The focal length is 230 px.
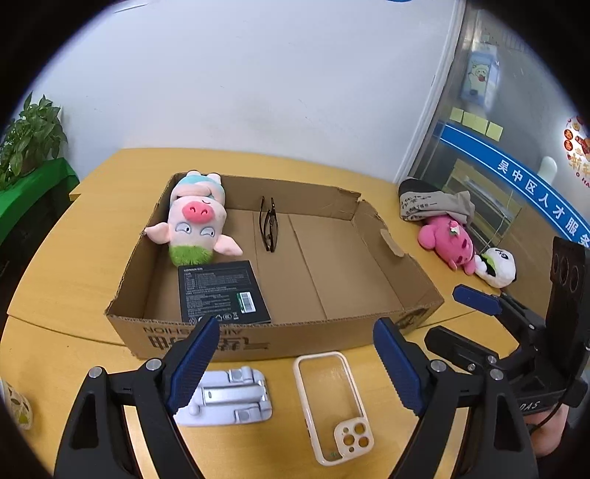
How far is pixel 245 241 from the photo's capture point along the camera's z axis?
16.21 inches

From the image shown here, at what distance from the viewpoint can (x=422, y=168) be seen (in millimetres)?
1006

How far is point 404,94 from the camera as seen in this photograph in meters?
0.75

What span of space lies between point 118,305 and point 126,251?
19.5 cm

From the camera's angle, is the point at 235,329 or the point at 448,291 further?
the point at 448,291

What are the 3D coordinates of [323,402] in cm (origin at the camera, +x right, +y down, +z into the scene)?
(3.3, 18.1, 23.3)

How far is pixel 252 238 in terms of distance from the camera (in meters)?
0.42

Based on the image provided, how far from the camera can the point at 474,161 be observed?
719 millimetres

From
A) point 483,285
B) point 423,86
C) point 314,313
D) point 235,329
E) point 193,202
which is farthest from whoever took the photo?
point 423,86

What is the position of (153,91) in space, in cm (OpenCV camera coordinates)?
(-53.3, -61.2, 55.2)

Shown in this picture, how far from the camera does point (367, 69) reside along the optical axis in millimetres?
659

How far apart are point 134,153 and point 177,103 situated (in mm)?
251

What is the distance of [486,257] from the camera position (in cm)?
57.0

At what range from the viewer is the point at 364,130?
86.2 cm

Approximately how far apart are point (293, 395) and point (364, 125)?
1.00 metres

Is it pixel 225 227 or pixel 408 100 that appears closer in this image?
pixel 225 227

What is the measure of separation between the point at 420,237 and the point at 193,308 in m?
0.64

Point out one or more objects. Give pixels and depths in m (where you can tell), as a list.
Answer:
- grey folding stand (225, 398): 0.194 m
- shallow cardboard box (280, 343): 0.235 m
- grey cloth (435, 203): 0.652 m
- black carton (221, 291): 0.259 m
- clear phone case (332, 402)
- pink plush (448, 241): 0.546 m
